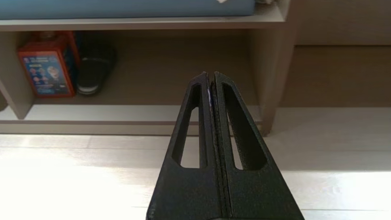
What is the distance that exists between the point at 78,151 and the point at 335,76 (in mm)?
986

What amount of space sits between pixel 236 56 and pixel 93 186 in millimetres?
698

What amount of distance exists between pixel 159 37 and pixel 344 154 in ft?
2.70

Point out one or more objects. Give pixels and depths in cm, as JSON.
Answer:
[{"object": "shoe shelf", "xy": [121, 113], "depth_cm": 95.6}]

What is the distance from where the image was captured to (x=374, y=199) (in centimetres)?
83.1

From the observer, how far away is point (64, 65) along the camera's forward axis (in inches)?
36.30

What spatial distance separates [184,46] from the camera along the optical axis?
119.6 centimetres

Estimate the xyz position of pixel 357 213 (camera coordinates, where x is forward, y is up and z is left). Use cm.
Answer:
(80.3, -27.2, -42.9)

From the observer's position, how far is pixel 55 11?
2.245ft

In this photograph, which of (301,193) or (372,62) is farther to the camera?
(372,62)

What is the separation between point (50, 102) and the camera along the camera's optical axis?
991 millimetres

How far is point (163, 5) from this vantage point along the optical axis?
0.68 m

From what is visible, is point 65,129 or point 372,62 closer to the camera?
point 65,129

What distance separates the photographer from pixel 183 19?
0.69 metres

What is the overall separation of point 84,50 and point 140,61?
0.21 m

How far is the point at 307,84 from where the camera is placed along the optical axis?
1.13 meters

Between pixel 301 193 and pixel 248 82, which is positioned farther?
pixel 248 82

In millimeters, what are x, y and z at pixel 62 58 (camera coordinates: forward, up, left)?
(912, 165, 426)
